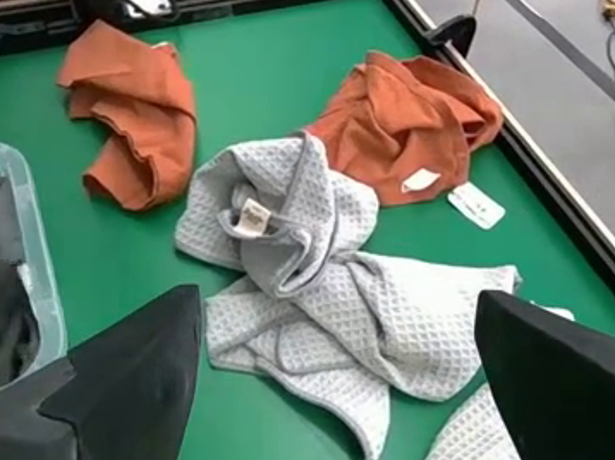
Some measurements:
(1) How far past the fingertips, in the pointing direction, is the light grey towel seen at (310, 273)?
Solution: 283 mm along the approach axis.
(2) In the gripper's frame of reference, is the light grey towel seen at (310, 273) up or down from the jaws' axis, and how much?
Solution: It's 134 mm down in the gripper's frame.
